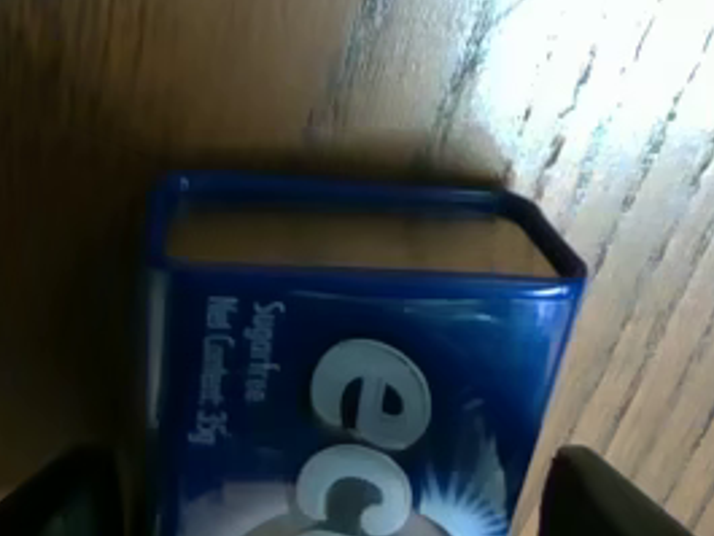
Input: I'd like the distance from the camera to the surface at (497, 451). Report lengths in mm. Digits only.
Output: 80
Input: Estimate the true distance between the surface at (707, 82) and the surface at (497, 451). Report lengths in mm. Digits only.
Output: 44
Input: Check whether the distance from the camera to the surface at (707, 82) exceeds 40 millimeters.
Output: Yes
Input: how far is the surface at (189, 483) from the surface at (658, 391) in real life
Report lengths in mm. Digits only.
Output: 61
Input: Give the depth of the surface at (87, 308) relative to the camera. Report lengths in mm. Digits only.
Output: 92
